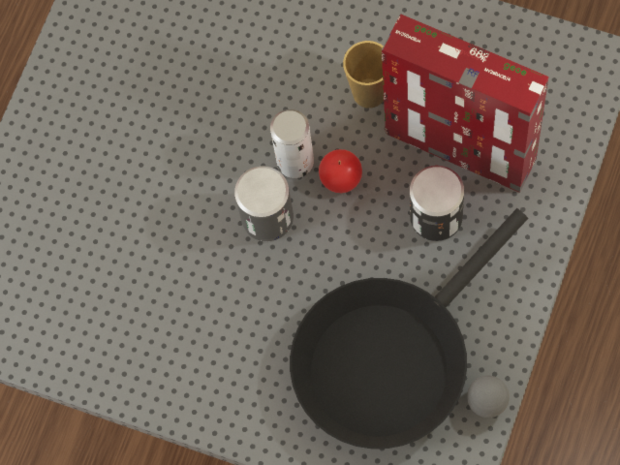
the box near (462, 103) distance from lens	2.53 m.
depth reading for the can near (436, 202)	2.61 m.
camera depth of point (246, 200)	2.63 m.
